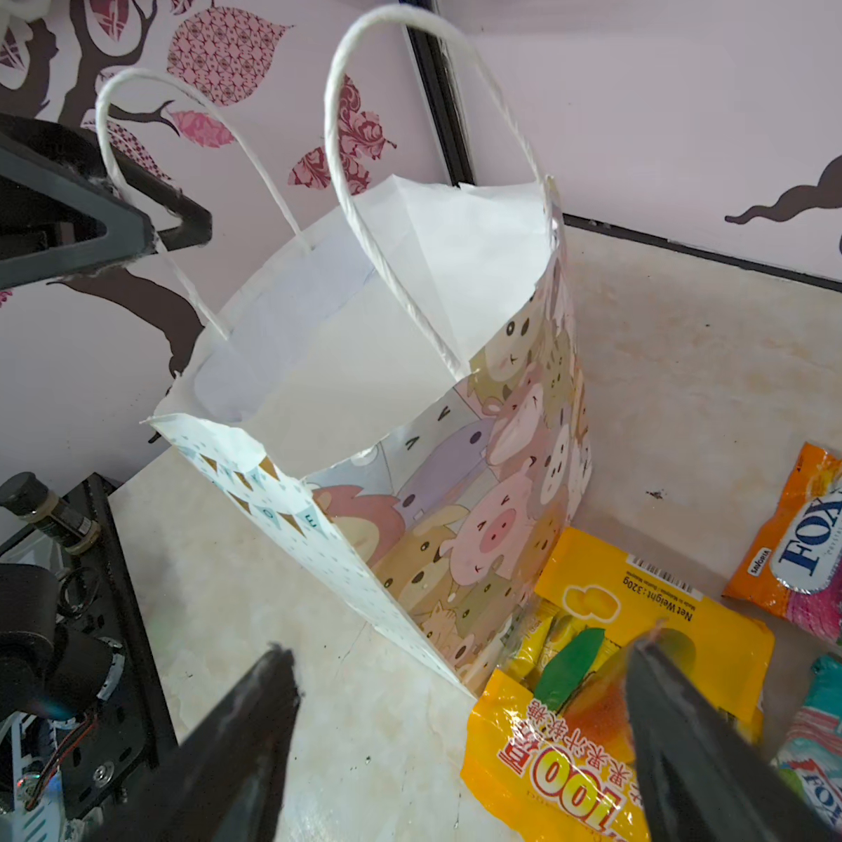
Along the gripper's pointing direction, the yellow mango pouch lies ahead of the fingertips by 88 mm.
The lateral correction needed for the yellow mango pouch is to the right.
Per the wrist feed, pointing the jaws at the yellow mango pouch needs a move down.
